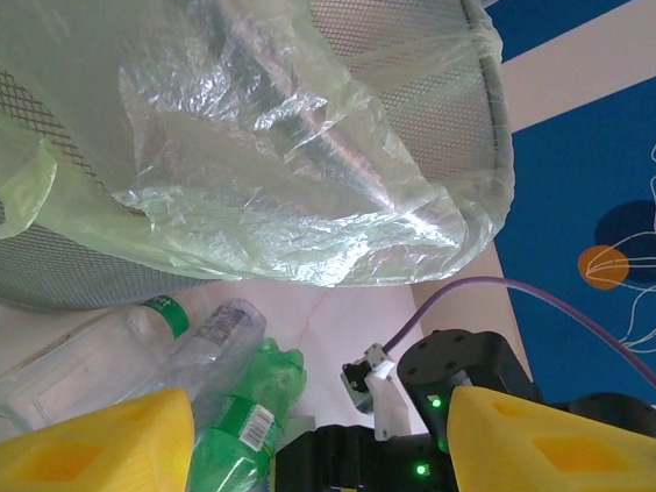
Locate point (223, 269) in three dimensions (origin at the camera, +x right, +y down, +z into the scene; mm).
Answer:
(-25, 6, 110)

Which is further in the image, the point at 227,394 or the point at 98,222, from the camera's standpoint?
the point at 227,394

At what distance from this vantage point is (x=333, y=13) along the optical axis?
30.8cm

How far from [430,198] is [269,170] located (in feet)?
0.16

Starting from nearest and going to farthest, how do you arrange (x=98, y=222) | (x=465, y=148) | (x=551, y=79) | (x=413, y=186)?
(x=413, y=186) < (x=98, y=222) < (x=465, y=148) < (x=551, y=79)

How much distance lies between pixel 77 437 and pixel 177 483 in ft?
0.08

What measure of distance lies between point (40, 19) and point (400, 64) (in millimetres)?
259

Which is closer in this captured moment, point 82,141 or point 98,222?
point 82,141

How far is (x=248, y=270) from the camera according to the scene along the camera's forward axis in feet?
0.35

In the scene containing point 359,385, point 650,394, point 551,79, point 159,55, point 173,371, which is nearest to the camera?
point 159,55

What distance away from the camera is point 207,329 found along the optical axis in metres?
0.35

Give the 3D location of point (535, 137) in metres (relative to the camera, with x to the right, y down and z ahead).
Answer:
(0.310, -0.162, 0.689)

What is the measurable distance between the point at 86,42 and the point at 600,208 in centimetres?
71.0

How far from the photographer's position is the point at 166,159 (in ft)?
0.25

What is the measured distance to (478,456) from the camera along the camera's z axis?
0.08 meters

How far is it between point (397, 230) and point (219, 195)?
0.05 m

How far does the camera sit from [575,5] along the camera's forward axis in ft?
2.15

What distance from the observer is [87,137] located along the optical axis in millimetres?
72

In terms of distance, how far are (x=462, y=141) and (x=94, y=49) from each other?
0.725 ft

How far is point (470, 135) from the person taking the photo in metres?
0.26

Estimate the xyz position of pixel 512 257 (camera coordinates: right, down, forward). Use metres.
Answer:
(0.282, 0.018, 0.709)

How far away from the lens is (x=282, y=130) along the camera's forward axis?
0.08 metres

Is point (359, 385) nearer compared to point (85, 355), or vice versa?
point (85, 355)
